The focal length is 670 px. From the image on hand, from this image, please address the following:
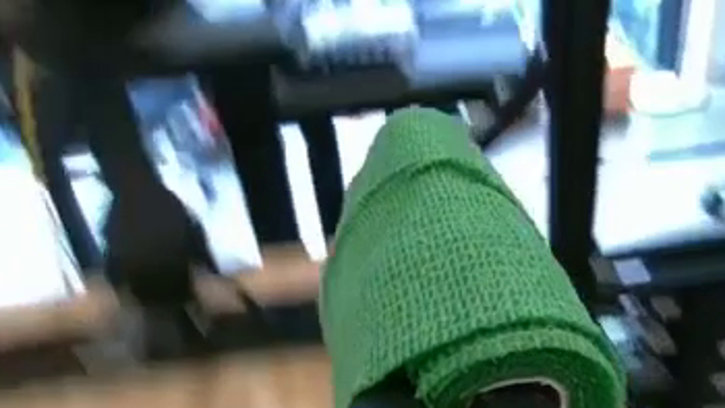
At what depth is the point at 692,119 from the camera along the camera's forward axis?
3.10m

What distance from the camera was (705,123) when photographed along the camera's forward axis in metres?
3.04

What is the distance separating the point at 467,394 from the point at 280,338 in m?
0.55

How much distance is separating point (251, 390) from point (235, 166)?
1.538 ft

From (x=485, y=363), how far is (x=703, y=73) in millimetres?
3647

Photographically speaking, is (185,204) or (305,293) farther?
(305,293)

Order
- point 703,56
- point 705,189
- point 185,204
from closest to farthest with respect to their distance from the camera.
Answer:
1. point 185,204
2. point 705,189
3. point 703,56

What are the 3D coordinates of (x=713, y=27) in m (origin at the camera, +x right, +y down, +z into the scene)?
(1.635, -0.813, 3.200)

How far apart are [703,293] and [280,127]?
0.59m

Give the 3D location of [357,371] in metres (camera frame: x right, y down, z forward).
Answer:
(-0.001, 0.024, 0.095)

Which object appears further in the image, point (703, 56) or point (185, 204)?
point (703, 56)

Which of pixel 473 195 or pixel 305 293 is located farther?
pixel 305 293

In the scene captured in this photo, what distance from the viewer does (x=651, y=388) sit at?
0.52m

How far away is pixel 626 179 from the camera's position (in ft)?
8.69

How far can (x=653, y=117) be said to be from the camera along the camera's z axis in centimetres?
317.7

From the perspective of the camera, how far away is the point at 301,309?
2.150ft

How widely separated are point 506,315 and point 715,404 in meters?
0.69

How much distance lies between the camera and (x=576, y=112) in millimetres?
534

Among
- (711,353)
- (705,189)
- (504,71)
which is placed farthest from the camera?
(705,189)

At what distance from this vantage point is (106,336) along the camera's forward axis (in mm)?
675

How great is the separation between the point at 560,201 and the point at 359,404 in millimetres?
517

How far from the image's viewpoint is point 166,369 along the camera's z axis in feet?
2.05

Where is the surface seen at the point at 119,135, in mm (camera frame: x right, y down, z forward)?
(-195, -54, 543)
